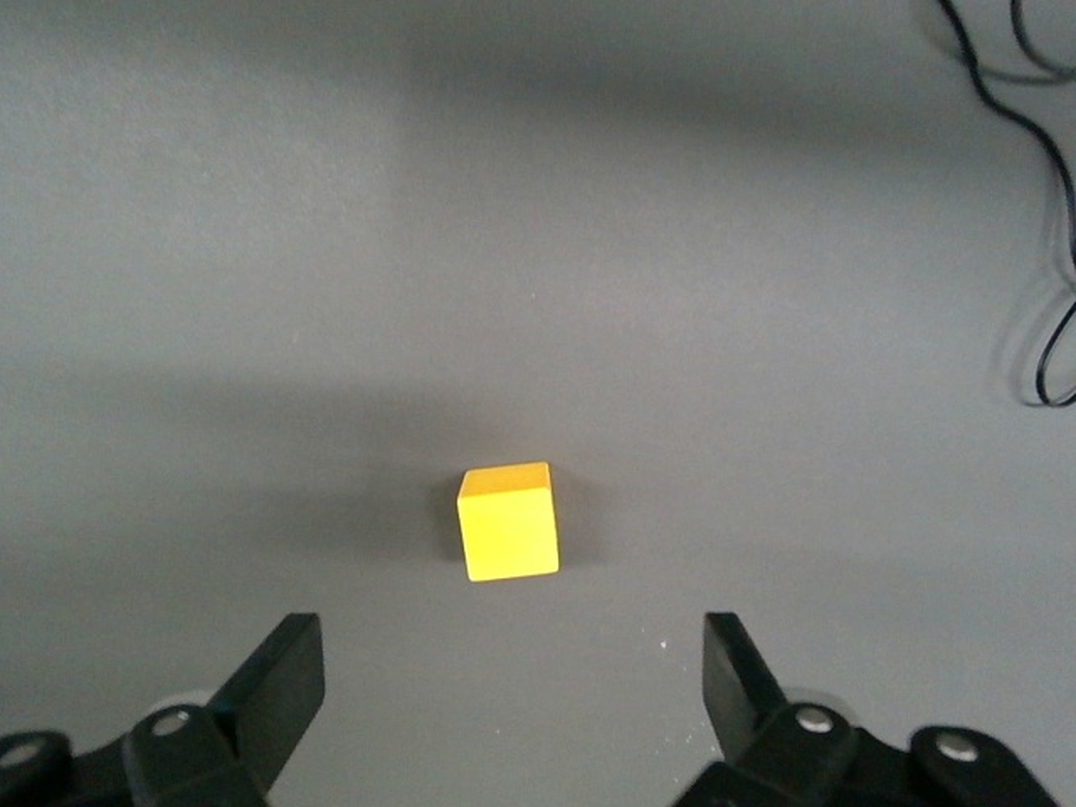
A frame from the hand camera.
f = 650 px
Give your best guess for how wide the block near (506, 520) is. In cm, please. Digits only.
5.2
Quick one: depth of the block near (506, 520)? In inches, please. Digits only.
13.8
